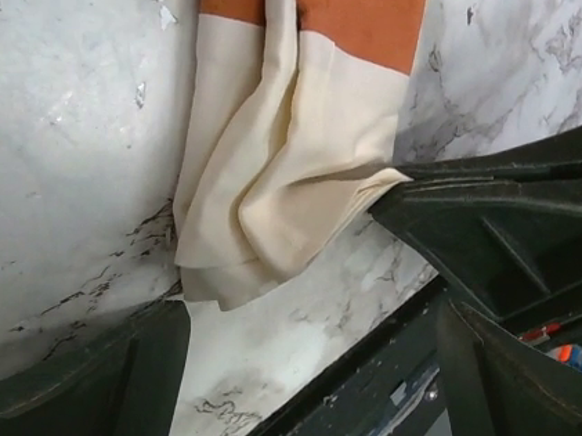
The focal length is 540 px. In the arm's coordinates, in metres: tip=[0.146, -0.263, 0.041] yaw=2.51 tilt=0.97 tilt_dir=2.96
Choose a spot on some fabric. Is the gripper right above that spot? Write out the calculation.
Fabric: at (311, 3)
Spot straight below the gripper: (271, 297)
Error right in the image: about 0.019 m
Error up in the image: about 0.077 m
Image right, in the arm's axes = (cos(yaw), sin(yaw)) = (cos(2.51), sin(2.51)) = (-0.807, 0.590)
Image up, in the arm's axes = (-sin(yaw), cos(yaw)) = (-0.590, -0.807)
Move = error right * image right + error up * image up = 0.019 * (-0.807, 0.590) + 0.077 * (-0.590, -0.807) = (-0.061, -0.051) m
New position = tip + move = (0.146, -0.263) + (-0.061, -0.051) = (0.085, -0.314) m
Distance to move = sqrt((-0.061)^2 + (-0.051)^2) = 0.080 m
Lined up (within 0.02 m)? 0.080 >= 0.02, so no
